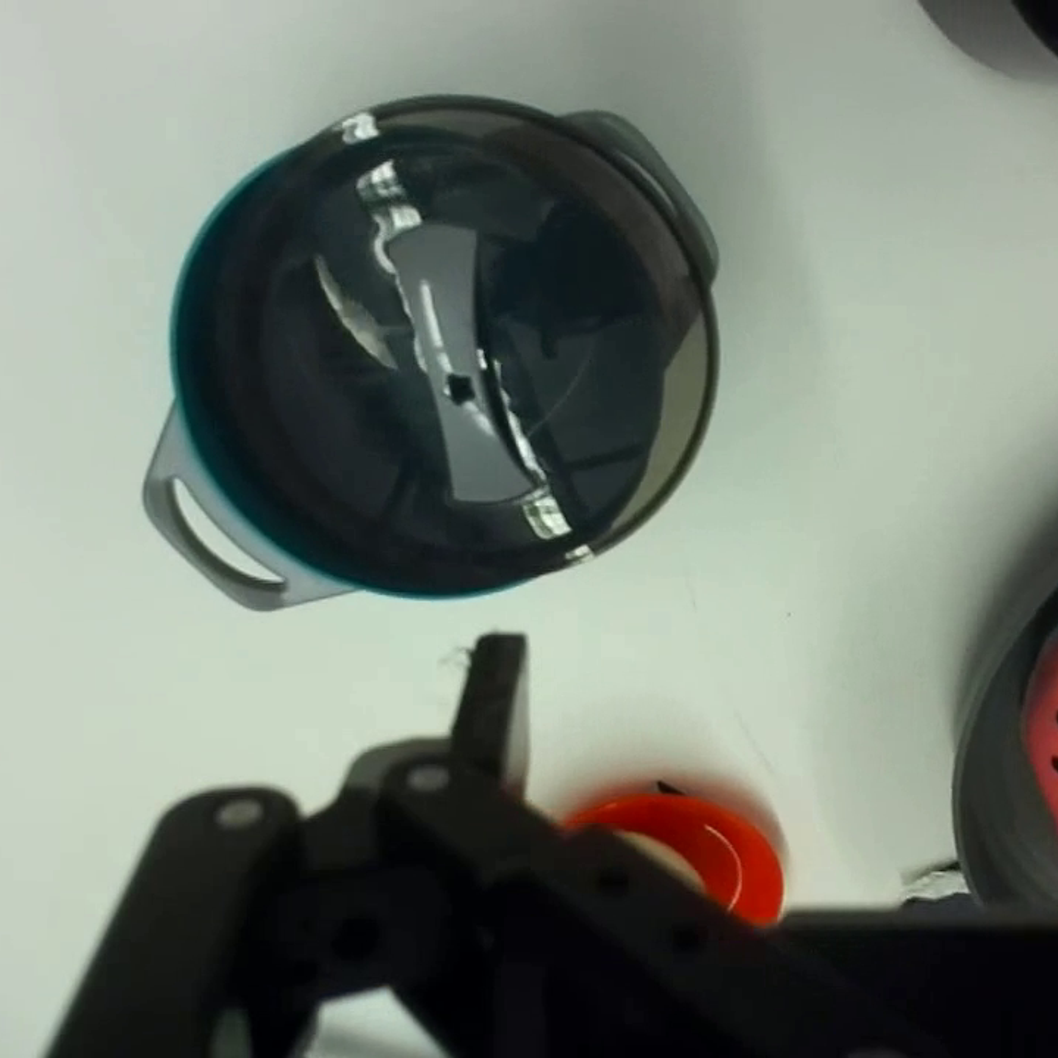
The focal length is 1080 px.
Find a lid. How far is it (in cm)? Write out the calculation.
Location: (447, 340)
Edge pixels: (190, 424), (698, 266)
Size in pixels = √((698 − 190)² + (424 − 266)²) = 532 px
True size ≈ 12.3 cm
Distance = focal length × true size ÷ size in pixels = 1080 × 12.3 ÷ 532 = 25.0 cm
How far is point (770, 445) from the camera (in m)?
0.346
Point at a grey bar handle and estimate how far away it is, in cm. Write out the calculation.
Location: (303, 585)
Edge pixels: (153, 456), (299, 602)
Size in pixels = √((299 − 153)² + (602 − 456)²) = 206 px
True size ≈ 5.0 cm
Distance = focal length × true size ÷ size in pixels = 1080 × 5.0 ÷ 206 = 26.2 cm
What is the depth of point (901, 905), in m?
0.429
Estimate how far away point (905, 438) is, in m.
0.346
